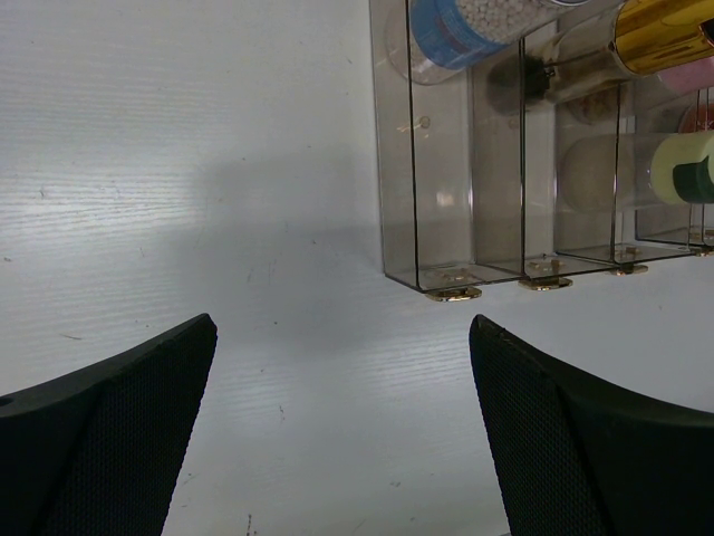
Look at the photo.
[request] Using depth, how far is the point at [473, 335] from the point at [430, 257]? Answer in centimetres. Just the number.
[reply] 20.1
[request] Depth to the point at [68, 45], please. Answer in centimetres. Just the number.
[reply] 24.8
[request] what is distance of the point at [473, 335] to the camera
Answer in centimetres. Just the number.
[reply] 14.0
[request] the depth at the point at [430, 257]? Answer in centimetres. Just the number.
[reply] 33.8
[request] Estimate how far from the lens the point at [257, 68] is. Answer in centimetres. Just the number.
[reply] 28.1
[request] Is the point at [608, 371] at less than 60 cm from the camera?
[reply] yes
